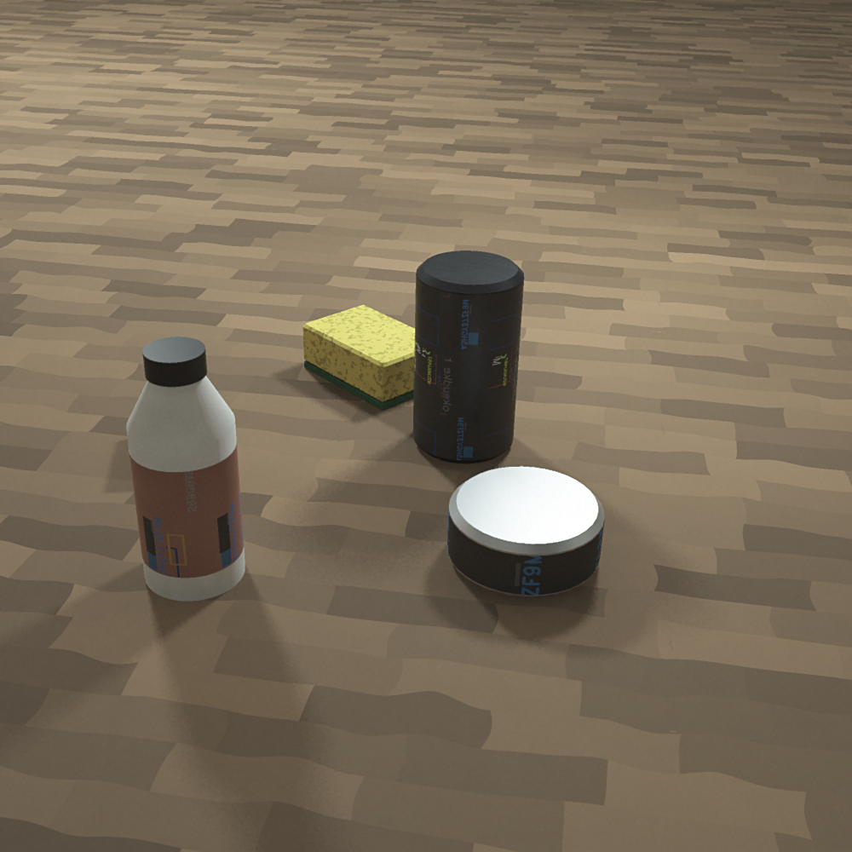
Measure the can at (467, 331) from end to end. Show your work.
Real span ≈ 13.3 cm
Edges: (464, 463), (470, 251)
Span in the image = √((470 − 464)² + (463 − 251)²) = 212 px
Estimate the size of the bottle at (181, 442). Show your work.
Real span ≈ 13.9 cm
Edges: (173, 336), (194, 600)
Span in the image = √((194 − 173)² + (600 − 336)²) = 265 px
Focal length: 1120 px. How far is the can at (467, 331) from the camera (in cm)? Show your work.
Depth = focal length × real span ÷ span in the image = 1120 × 13.3 ÷ 212 = 70.3 cm
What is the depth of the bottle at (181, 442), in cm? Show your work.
Depth = focal length × real span ÷ span in the image = 1120 × 13.9 ÷ 265 = 58.7 cm
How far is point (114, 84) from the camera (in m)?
1.65
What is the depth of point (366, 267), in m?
1.01
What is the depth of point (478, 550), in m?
0.59
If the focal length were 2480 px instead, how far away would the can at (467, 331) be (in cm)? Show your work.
Depth = focal length × real span ÷ span in the image = 2480 × 13.3 ÷ 212 = 155.6 cm
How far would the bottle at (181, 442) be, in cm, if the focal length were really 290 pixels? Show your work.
Depth = focal length × real span ÷ span in the image = 290 × 13.9 ÷ 265 = 15.2 cm
